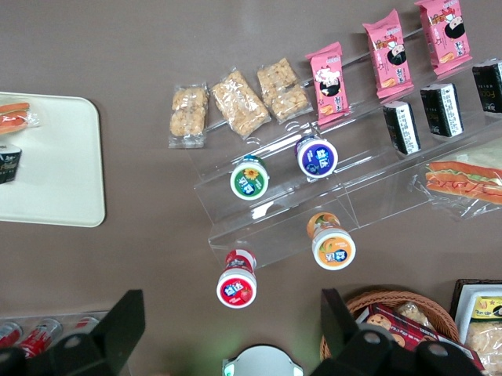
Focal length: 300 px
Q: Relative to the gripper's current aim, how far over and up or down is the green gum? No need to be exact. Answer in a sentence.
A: Move the gripper 0 centimeters right and 3 centimeters up.
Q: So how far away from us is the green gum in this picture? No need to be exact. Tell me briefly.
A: Depth: 44 centimeters.
